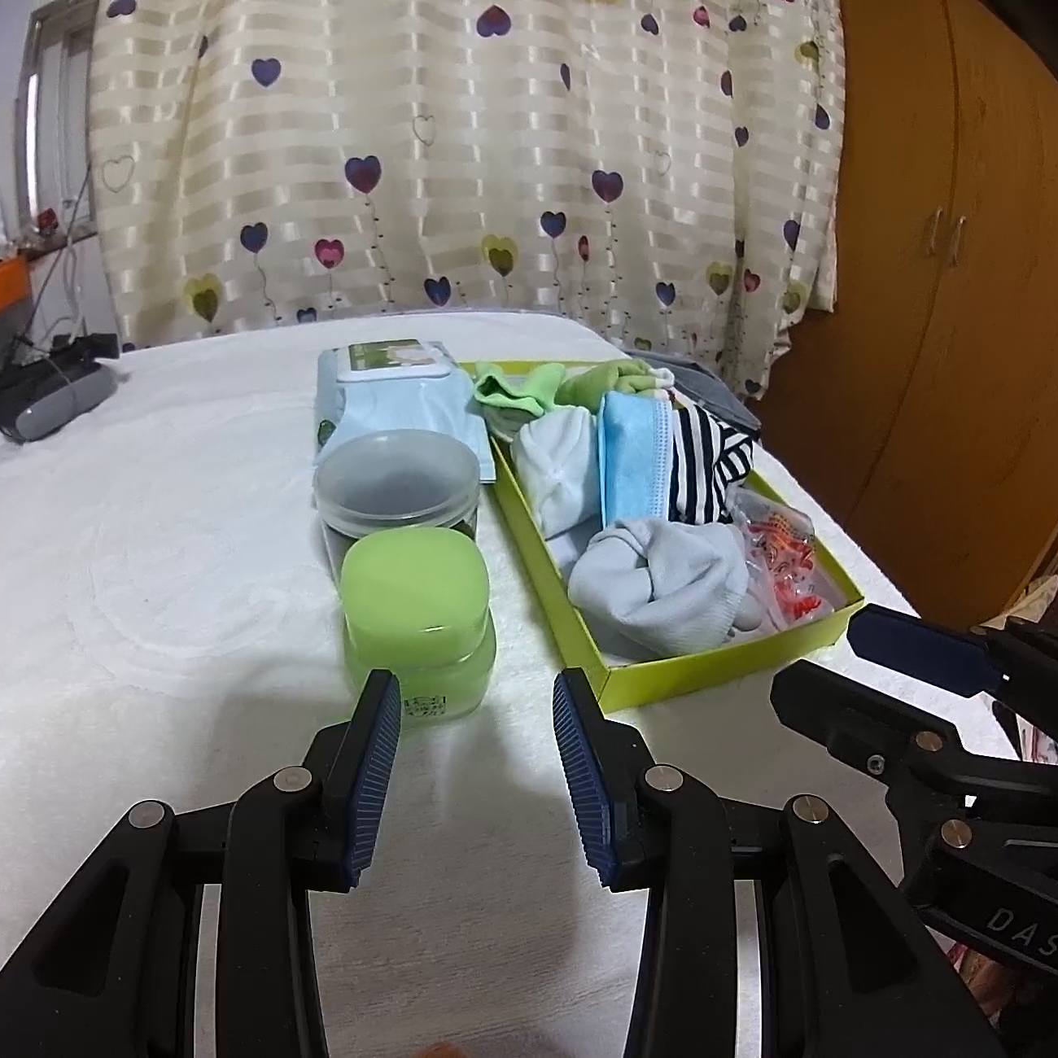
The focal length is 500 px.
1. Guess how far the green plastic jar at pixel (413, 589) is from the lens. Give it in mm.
Depth: 154mm.
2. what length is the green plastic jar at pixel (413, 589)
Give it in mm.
I'd put the green plastic jar at pixel (413, 589) at 68mm.
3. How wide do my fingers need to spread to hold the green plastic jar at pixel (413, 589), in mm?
Close to 45mm.
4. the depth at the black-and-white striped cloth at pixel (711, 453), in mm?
Depth: 235mm.
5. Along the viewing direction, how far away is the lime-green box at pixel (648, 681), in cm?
About 17.3cm from the camera.
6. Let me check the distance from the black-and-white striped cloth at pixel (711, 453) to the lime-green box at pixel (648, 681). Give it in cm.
I'd say 13.1cm.
